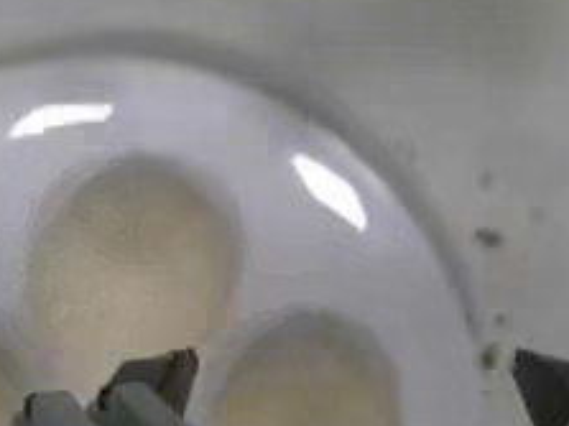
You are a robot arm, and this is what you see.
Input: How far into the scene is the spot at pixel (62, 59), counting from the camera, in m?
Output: Depth: 0.349 metres.
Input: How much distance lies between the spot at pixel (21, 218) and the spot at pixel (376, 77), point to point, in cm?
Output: ~16.9 centimetres
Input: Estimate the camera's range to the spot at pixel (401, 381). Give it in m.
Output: Somewhere near 0.368 metres.
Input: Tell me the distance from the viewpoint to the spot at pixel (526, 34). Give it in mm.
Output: That's 405 millimetres.
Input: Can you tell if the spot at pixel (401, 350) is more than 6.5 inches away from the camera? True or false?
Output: true
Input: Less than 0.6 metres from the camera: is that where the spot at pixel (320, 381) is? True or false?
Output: true
